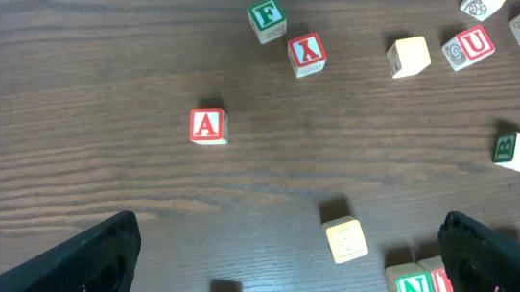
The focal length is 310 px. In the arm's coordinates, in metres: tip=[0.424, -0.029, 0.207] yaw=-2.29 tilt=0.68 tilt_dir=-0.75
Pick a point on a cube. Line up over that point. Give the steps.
Cube: at (206, 126)
Where the gripper would land: (279, 202)
Gap right in the picture ≈ -0.068 m
Gap up in the picture ≈ 0.069 m
Picture right, in the arm's axes = (cos(yaw), sin(yaw)) = (cos(-2.29), sin(-2.29)) = (-0.659, -0.752)
Picture up, in the arm's axes = (-sin(yaw), cos(yaw)) = (0.752, -0.659)
Move = gap right * picture right + gap up * picture up = -0.068 * (-0.659, -0.752) + 0.069 * (0.752, -0.659) = (0.097, 0.006) m
Goal = tip + move = (0.424, -0.029) + (0.097, 0.006) = (0.521, -0.023) m
Length of the move = sqrt(0.097^2 + 0.006^2) = 0.097 m
Lined up before the move (within 0.02 m)? 0.097 >= 0.02, so no
